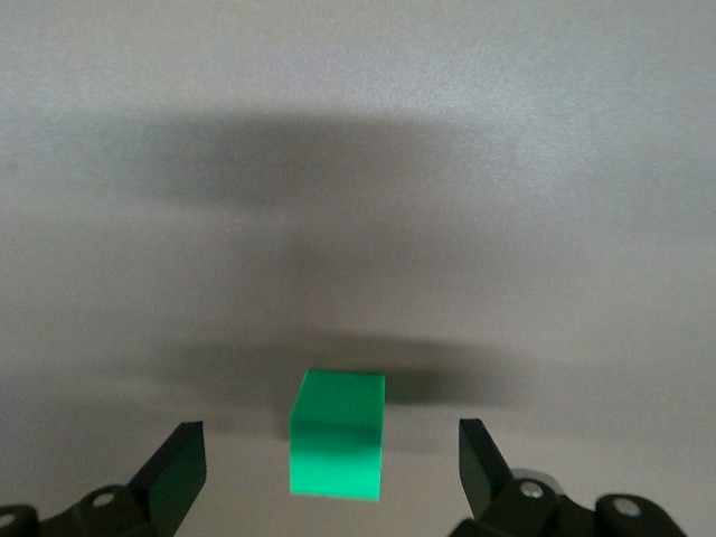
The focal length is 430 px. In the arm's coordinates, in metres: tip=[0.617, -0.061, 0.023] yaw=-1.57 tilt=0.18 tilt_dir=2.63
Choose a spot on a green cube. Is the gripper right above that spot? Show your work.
Green cube: pixel (337, 414)
Going straight down, the gripper lands at: (332, 427)
Gap right in the picture ≈ 0.003 m
Gap up in the picture ≈ 0.010 m
Picture right, in the arm's axes = (cos(yaw), sin(yaw)) = (cos(-1.57), sin(-1.57)) = (0.001, -1.000)
Picture up, in the arm's axes = (-sin(yaw), cos(yaw)) = (1.000, 0.001)
Move = gap right * picture right + gap up * picture up = 0.003 * (0.001, -1.000) + 0.010 * (1.000, 0.001) = (0.010, -0.003) m
Target = tip + move = (0.617, -0.061) + (0.010, -0.003) = (0.627, -0.064) m
Length of the move = sqrt(0.010^2 + (-0.003)^2) = 0.010 m
Lined up (within 0.02 m)? 0.010 < 0.02, so yes
